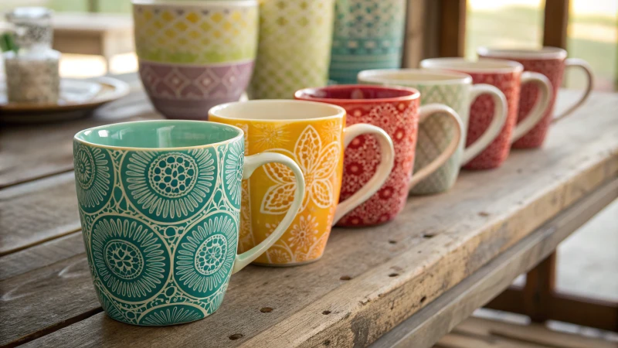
> i wonder if the coral red mug at [367, 149] is wider than 0.039 metres
Return a boolean.
True
> Please work out how wide the speckled glass jar at [32, 76] is. Give it in metres.
Approximately 0.06 metres
> Width of the yellow mug at [317, 166] please. Give it in metres.
Approximately 0.10 metres
> I'm trying to figure out if the yellow mug at [317, 166] or the speckled glass jar at [32, 76] is closer to the camera. Which?
The yellow mug
> What is the direct line distance between the coral red mug at [367, 149] and the speckled glass jar at [32, 76], in metres?
Approximately 0.47 metres
